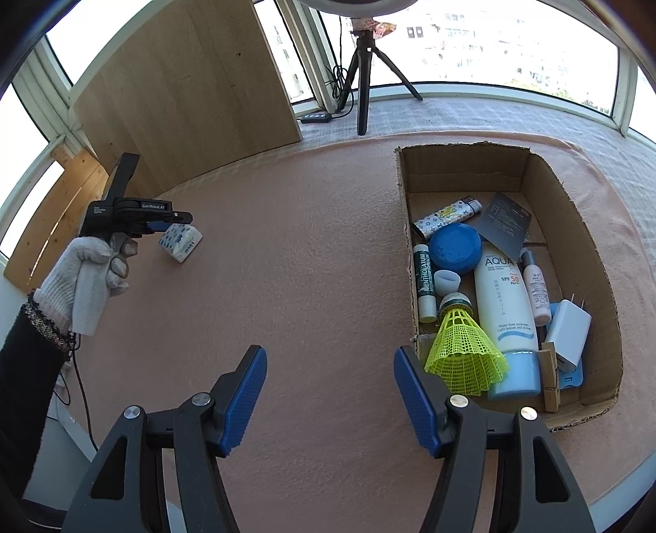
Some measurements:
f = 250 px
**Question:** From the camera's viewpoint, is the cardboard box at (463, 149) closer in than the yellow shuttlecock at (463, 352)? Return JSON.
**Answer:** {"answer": false}

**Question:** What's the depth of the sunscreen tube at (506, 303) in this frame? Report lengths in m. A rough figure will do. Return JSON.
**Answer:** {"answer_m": 0.15}

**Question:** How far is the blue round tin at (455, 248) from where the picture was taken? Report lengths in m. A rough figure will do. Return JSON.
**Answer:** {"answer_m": 0.20}

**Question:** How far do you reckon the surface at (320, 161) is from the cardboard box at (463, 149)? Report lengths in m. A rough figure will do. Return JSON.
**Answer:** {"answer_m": 0.22}

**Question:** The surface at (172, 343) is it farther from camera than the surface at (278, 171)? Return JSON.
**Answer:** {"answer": false}

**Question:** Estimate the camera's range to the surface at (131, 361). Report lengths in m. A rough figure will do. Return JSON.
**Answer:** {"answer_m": 0.28}

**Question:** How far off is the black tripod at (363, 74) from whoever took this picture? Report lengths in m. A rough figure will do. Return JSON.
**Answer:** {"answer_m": 0.30}

